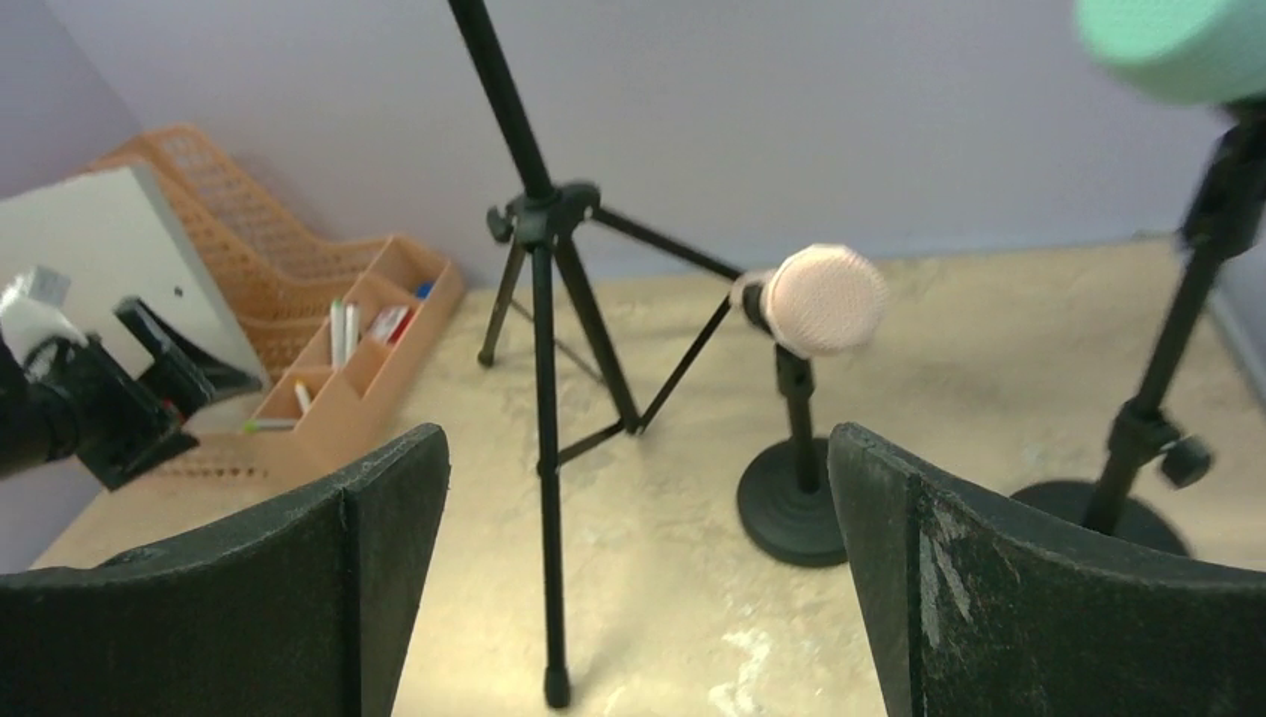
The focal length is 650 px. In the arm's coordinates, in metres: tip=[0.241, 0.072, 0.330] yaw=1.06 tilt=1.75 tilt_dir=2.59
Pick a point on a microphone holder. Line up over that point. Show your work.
Microphone holder: pixel (1224, 215)
Going straight down, the gripper lands: below the picture
Gap right in the picture: about 0.206 m
Gap up in the picture: about 0.111 m
Picture right, in the arm's axes = (cos(yaw), sin(yaw)) = (cos(1.06), sin(1.06)) = (0.489, 0.872)
Picture up, in the arm's axes = (-sin(yaw), cos(yaw)) = (-0.872, 0.489)
Move = gap right * picture right + gap up * picture up = 0.206 * (0.489, 0.872) + 0.111 * (-0.872, 0.489) = (0.004, 0.234) m
Target = tip + move = (0.241, 0.072) + (0.004, 0.234) = (0.245, 0.306) m
Length of the move = sqrt(0.004^2 + 0.234^2) = 0.234 m
Lined up to begin with (within 0.02 m)? 0.234 >= 0.02, so no
